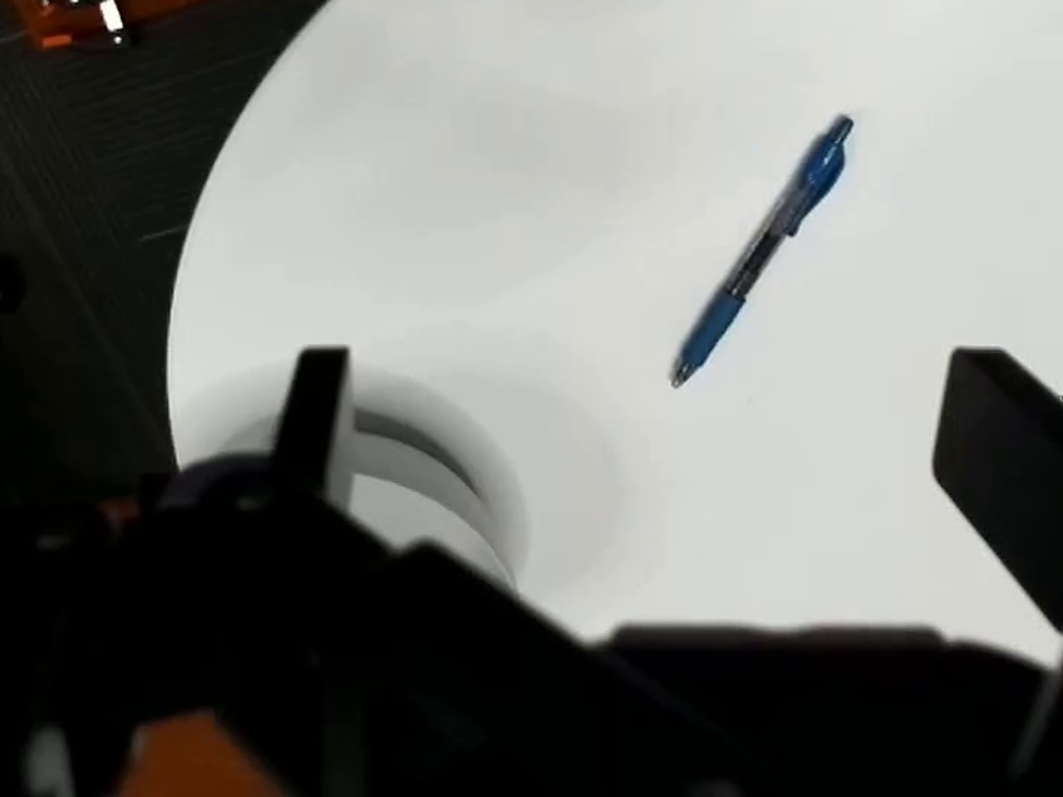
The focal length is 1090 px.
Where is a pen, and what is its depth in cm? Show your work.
Position in the image: (822, 166)
Opposite edges: (676, 388), (852, 120)
Apparent size = sqrt((852 - 676)^2 + (388 - 120)^2) = 321 px
True size: about 13.5 cm
Depth = focal length * true size / apparent size = 1090 * 13.5 / 321 = 45.8 cm
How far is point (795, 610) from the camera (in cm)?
53.2
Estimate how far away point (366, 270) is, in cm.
48.1
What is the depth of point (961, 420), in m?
0.153
